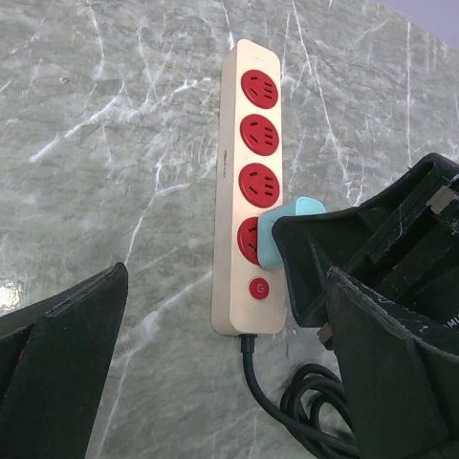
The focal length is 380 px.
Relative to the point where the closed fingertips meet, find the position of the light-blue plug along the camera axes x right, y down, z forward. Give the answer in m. (0.047, -0.034, 0.093)
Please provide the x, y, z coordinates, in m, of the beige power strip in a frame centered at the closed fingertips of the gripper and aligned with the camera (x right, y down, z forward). (0.010, 0.024, 0.110)
